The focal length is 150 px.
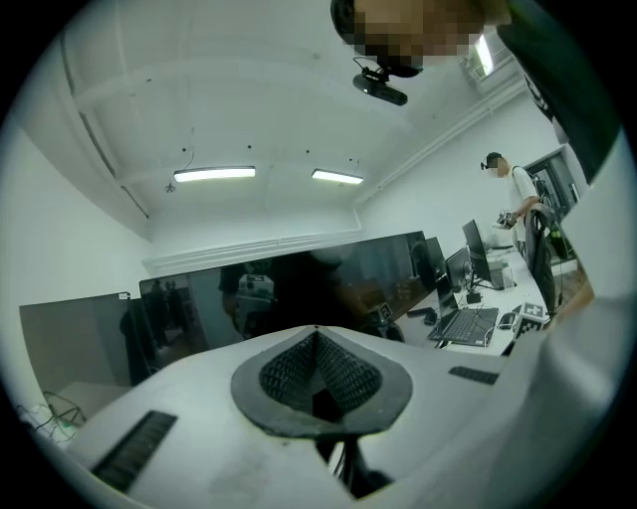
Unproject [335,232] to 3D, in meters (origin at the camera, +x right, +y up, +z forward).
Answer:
(0.490, 0.558, 3.875)

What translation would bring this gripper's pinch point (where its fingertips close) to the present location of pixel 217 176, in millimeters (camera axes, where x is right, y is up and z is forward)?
(-1448, 1170, 1689)

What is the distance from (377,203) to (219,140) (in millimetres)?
3869

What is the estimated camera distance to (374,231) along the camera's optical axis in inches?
162.99

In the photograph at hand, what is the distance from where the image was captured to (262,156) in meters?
2.37

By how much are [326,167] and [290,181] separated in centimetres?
90.3

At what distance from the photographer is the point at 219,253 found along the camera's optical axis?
266.1cm

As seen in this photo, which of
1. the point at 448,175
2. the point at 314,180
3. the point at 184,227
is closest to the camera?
the point at 448,175

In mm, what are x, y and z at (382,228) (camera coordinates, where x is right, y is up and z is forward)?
(1803, 698, 3909)

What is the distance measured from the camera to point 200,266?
2.77 metres

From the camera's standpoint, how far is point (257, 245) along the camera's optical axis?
2.96 metres

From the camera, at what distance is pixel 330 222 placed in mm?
4103

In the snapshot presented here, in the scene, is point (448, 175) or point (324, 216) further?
point (324, 216)

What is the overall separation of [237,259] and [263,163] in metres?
2.10

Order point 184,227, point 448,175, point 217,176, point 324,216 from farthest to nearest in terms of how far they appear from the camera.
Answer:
point 324,216, point 184,227, point 448,175, point 217,176

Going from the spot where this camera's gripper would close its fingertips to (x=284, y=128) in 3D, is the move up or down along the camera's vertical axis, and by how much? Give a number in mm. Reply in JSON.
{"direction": "up", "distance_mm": 2062}

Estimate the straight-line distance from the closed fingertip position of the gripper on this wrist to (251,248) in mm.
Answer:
3159

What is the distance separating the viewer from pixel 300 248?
12.222ft

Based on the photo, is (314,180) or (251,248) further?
(314,180)

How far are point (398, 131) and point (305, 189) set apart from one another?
2.56 meters

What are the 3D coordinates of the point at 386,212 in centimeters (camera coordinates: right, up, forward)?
(185.6, 110.4, 372.8)

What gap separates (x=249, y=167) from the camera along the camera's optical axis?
1.92 m

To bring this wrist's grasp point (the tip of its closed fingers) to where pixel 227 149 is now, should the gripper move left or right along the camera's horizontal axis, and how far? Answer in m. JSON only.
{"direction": "left", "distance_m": 1.486}

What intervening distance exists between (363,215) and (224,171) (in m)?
3.77

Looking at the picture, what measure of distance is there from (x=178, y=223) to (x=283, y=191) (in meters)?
2.52

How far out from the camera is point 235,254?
2.90 meters
